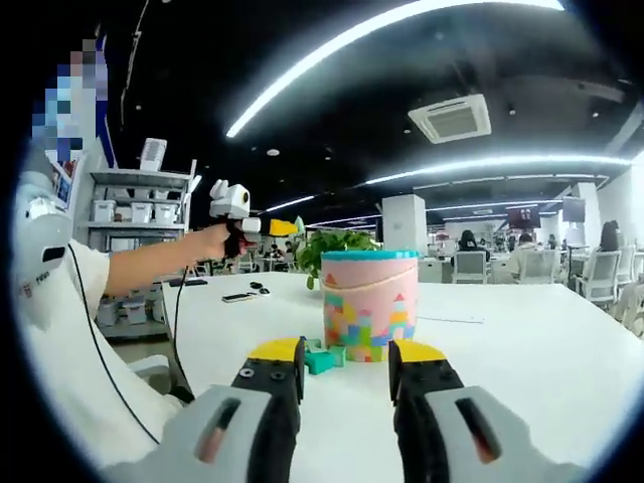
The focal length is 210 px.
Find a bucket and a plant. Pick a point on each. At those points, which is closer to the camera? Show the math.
Bucket: pixel (369, 287), depth ≈ 33.9 cm
Plant: pixel (338, 240), depth ≈ 81.0 cm
Compare the depths: 33.9 < 81.0
Answer: bucket
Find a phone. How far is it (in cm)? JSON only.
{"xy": [237, 297], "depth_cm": 82.2}
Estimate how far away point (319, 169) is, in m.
4.090
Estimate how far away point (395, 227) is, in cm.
514.0
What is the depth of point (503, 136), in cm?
221.5
